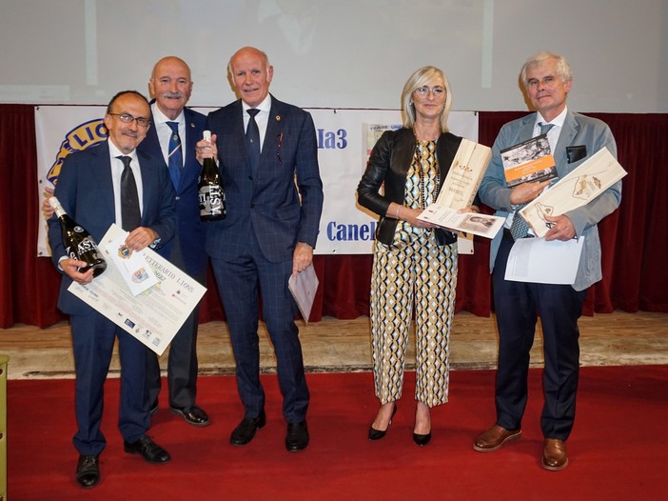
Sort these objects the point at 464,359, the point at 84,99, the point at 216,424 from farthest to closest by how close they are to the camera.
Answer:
1. the point at 84,99
2. the point at 464,359
3. the point at 216,424

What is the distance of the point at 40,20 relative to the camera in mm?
4969

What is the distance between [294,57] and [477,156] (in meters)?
3.03

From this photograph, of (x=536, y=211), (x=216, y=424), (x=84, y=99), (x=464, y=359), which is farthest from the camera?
(x=84, y=99)

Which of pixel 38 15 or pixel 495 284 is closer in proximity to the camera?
pixel 495 284

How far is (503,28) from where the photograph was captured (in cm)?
540

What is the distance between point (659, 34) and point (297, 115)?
177 inches

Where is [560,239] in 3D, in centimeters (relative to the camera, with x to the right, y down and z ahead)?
(94, -5, 246)

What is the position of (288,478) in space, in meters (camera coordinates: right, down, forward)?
(-0.19, 0.98, 2.55)

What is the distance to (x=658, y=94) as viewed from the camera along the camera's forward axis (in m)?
5.65

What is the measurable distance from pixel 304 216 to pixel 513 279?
1.00 meters

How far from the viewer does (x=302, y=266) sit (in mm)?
2758

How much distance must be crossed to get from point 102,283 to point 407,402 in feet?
6.17

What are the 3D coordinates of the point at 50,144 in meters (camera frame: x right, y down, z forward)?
(-2.29, -0.86, 4.79)

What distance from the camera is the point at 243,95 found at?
2.73m

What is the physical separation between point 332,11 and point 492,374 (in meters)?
3.34

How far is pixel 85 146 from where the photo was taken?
4797 millimetres

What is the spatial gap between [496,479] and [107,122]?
2226mm

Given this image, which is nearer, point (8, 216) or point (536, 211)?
point (536, 211)

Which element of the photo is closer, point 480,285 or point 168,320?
point 168,320

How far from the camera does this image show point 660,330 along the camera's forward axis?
504cm

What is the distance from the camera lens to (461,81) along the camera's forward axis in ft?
17.8

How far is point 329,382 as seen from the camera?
12.4 ft
